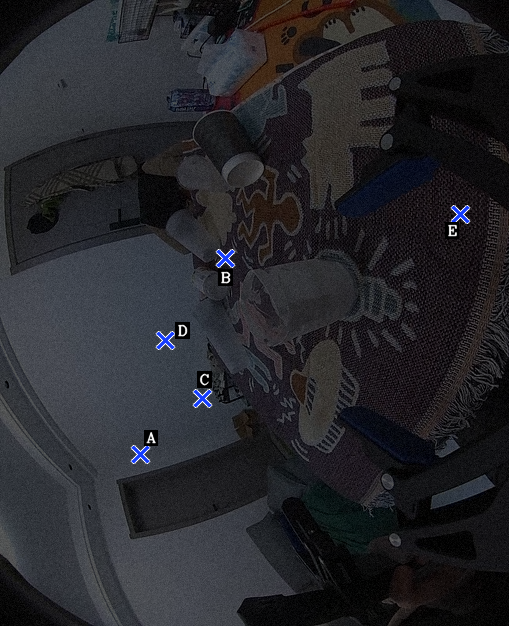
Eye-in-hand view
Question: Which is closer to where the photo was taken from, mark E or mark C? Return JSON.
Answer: {"value": "mark E"}

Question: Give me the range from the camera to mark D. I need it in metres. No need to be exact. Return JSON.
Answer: {"value_m": 1.9}

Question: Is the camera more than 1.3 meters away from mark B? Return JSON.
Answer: {"value": false}

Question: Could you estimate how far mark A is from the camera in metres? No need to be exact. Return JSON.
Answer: {"value_m": 2.1}

